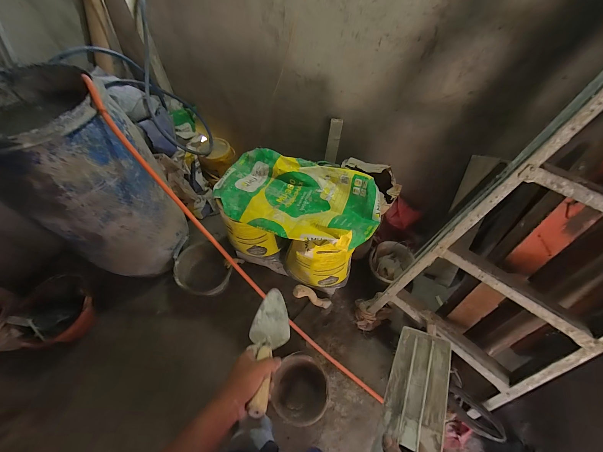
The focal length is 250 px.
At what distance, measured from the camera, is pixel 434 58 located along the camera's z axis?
3.069ft

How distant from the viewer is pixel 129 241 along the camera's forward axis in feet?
3.547

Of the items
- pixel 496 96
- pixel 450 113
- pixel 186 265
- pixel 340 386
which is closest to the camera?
pixel 496 96

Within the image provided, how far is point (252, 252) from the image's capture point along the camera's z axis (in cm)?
129.4

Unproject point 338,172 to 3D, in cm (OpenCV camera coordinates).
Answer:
(14.6, -21.3, 101.3)

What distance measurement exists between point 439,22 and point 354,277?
3.676 ft

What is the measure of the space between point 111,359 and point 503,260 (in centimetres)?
178.9

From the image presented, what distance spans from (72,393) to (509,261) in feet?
6.303

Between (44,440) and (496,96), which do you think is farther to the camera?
(44,440)

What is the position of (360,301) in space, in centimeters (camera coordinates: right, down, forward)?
(30.7, 39.4, 132.4)

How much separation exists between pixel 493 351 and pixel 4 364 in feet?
7.503

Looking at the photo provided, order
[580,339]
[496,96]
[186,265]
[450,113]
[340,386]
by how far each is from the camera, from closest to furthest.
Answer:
[580,339] < [496,96] < [450,113] < [340,386] < [186,265]

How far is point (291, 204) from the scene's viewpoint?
1005 millimetres

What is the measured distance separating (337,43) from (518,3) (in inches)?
22.40

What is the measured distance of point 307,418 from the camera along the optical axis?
1055 mm

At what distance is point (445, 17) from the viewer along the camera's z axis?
0.832 meters

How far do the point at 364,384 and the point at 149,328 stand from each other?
3.736ft

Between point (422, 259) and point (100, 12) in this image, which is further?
point (100, 12)

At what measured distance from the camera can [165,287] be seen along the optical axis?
139.2cm

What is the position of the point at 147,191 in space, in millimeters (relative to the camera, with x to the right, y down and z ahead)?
(-629, -140, 1037)

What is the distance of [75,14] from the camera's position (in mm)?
1186

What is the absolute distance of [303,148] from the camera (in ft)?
4.574
